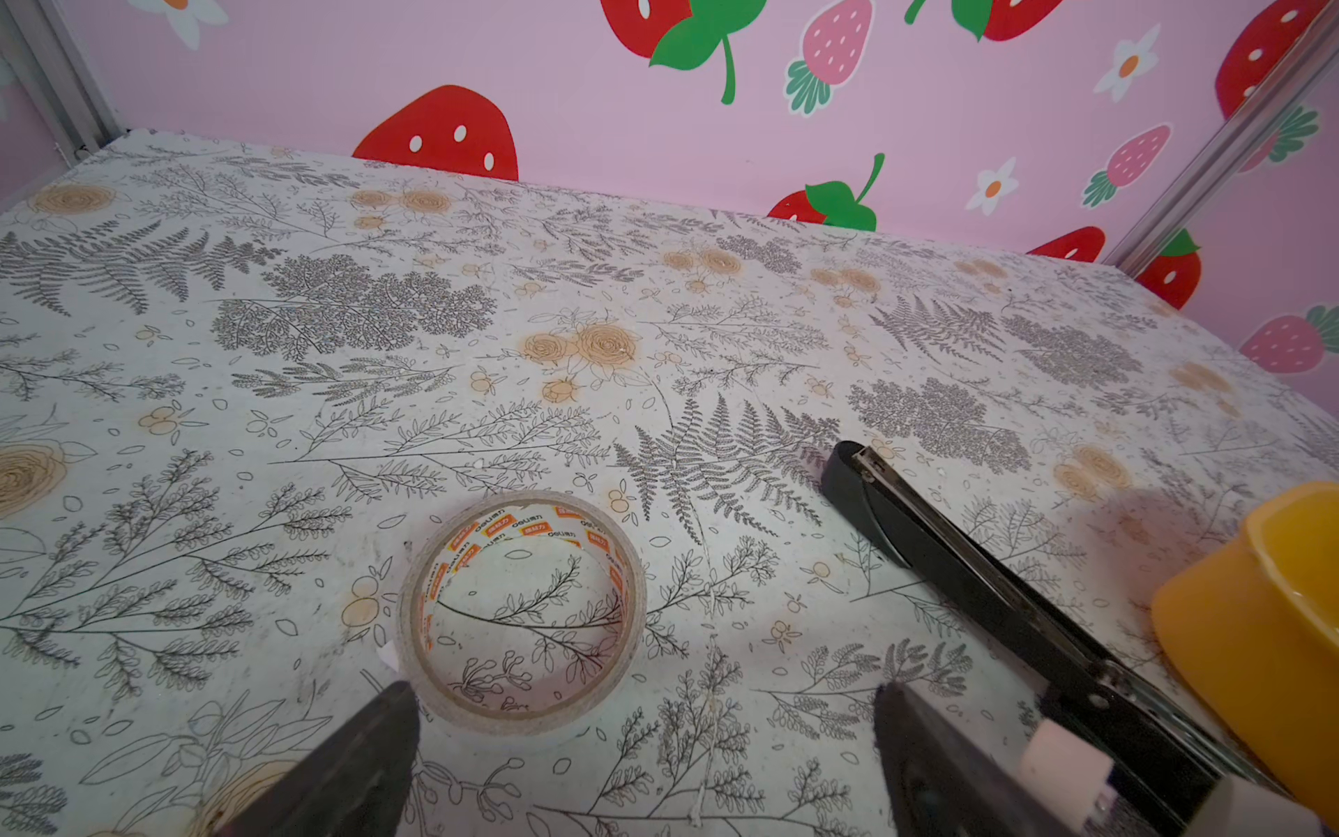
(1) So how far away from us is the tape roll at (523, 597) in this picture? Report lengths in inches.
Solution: 7.9 inches.
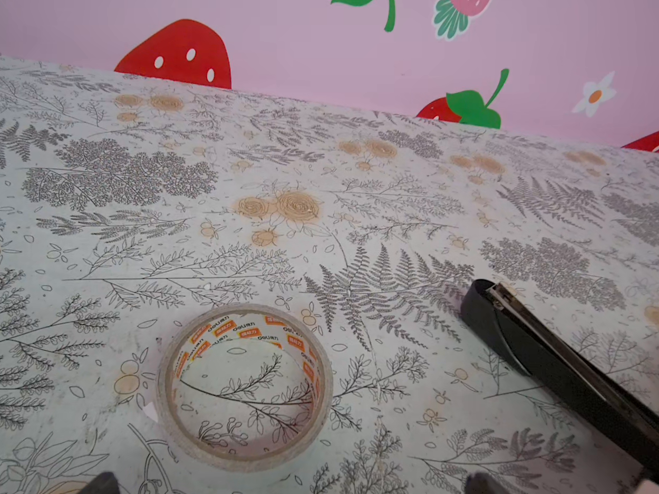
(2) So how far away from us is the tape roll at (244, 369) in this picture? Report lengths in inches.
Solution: 8.4 inches.
